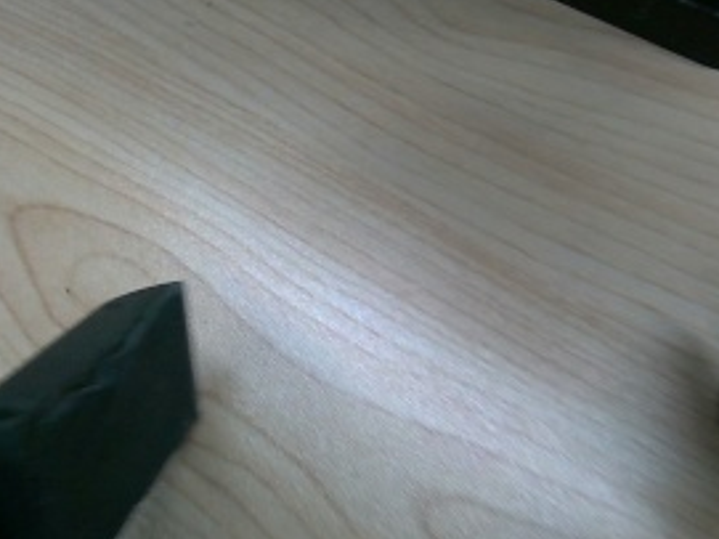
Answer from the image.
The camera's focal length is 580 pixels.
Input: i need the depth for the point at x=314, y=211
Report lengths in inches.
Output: 4.6 in
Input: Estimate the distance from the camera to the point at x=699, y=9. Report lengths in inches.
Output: 4.7 in
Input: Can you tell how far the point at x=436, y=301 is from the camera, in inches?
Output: 4.1 in
